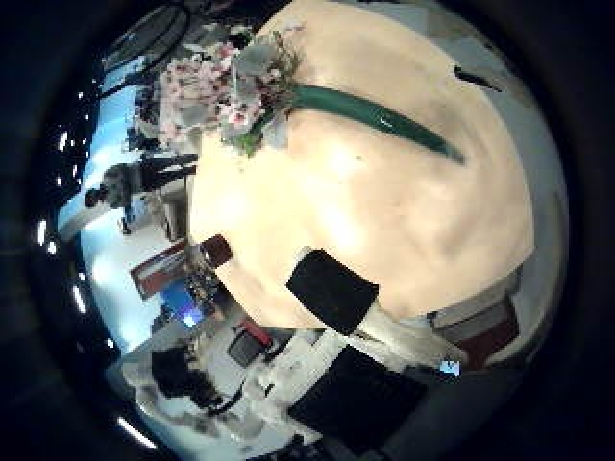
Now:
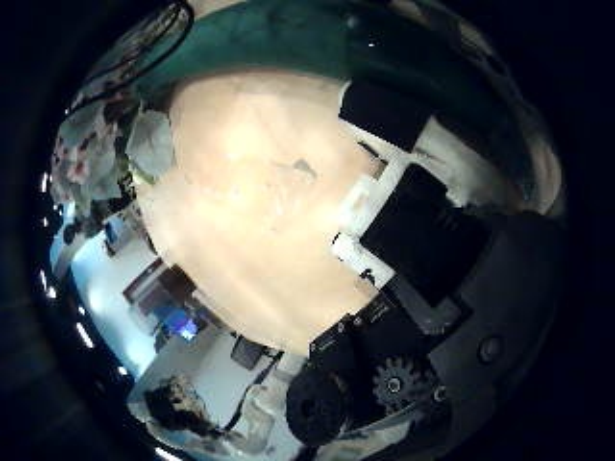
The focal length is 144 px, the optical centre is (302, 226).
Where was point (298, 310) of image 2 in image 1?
[340, 244]
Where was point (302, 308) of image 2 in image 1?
[344, 241]
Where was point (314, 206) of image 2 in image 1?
[363, 172]
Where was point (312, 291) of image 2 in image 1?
[354, 221]
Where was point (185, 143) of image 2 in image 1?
[299, 138]
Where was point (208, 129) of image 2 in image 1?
[320, 136]
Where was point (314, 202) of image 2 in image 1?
[363, 171]
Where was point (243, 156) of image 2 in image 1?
[337, 151]
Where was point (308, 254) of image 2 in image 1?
[357, 195]
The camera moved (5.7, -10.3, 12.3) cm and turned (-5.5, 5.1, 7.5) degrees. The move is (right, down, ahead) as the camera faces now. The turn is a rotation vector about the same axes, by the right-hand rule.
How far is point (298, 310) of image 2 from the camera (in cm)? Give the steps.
Same point in image 1: (340, 244)
Lens distortion: too large to triangulate
Estimated depth ≈ 16.3 cm
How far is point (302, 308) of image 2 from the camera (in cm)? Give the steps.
Same point in image 1: (344, 241)
Lens distortion: too large to triangulate
Estimated depth ≈ 15.6 cm
